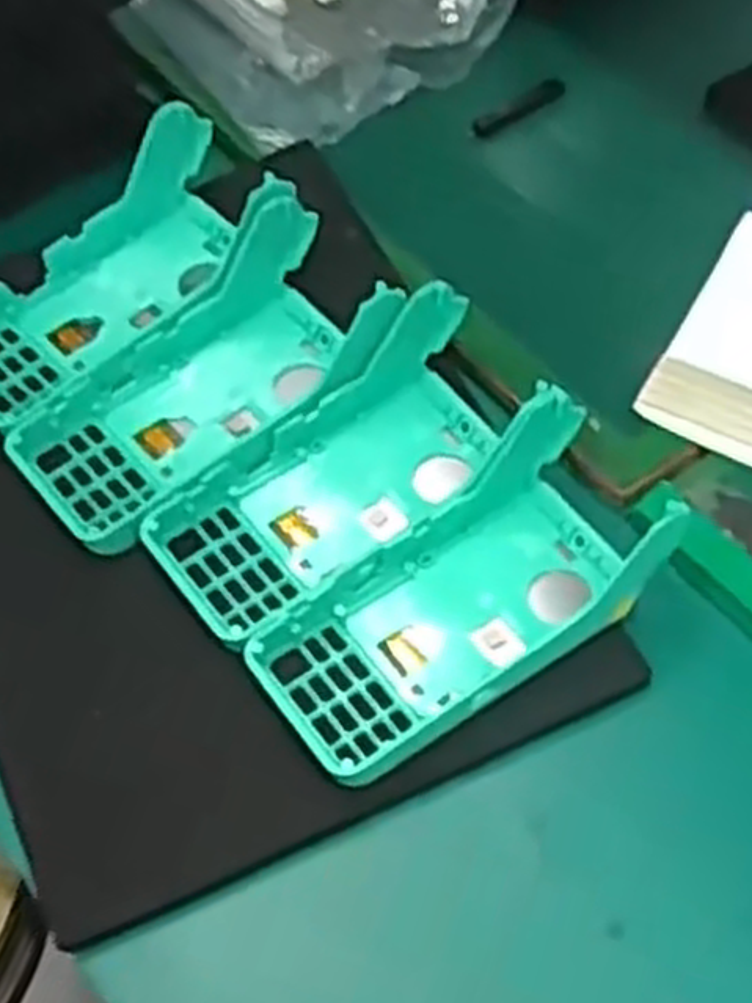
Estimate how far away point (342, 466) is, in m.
0.486
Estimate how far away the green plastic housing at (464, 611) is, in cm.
48.6
